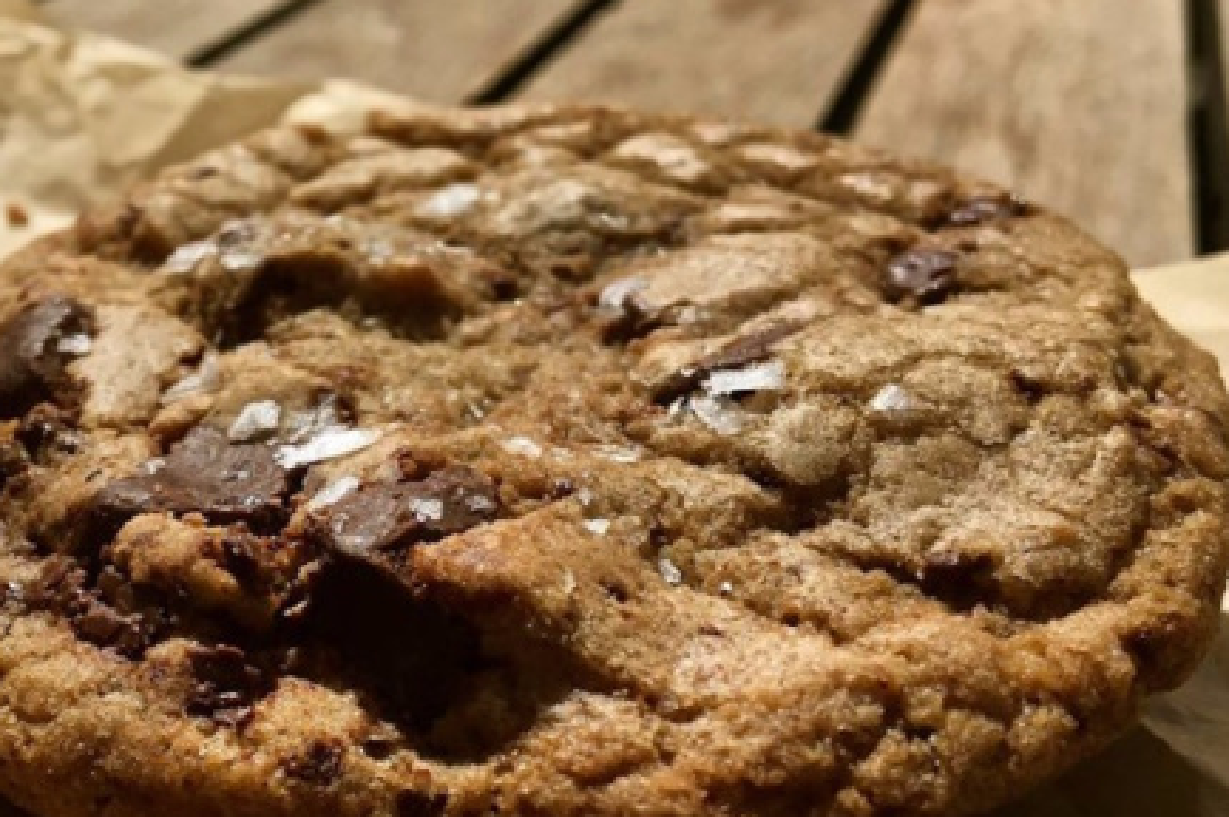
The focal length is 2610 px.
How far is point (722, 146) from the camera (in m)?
0.23
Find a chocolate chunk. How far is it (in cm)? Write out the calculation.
Location: (200, 483)
Opposite edges: (92, 500), (288, 472)
Apparent span = sqrt((288 - 92)**2 + (500 - 472)**2) = 198 px
Real span ~ 1.5 cm
Distance = focal length * real span / apparent span = 2610 * 1.5 / 198 = 19.8 cm
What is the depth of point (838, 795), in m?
0.18
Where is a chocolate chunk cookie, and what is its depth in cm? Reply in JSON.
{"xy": [549, 506], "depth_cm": 19.3}
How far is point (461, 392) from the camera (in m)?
0.21
